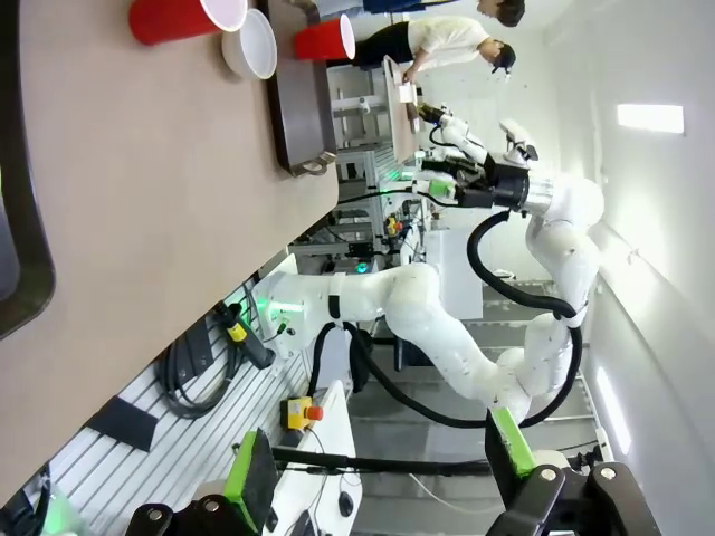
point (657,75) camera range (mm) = 2118
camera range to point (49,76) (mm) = 272
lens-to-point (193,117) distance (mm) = 551
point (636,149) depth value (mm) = 2622
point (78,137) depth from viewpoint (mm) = 328
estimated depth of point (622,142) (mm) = 2821
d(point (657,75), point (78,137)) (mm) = 3430
